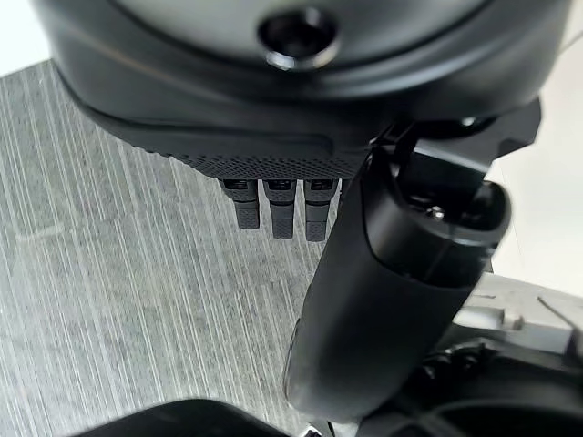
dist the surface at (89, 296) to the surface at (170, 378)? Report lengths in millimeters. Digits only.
256

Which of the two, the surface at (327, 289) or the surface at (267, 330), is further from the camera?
surface at (267, 330)

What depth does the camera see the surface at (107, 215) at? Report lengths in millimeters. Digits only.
604

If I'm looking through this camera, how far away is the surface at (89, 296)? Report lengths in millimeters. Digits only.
612

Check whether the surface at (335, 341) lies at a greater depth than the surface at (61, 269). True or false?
false

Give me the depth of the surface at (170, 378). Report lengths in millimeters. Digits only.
603

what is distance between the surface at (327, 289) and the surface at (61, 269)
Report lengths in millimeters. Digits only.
784

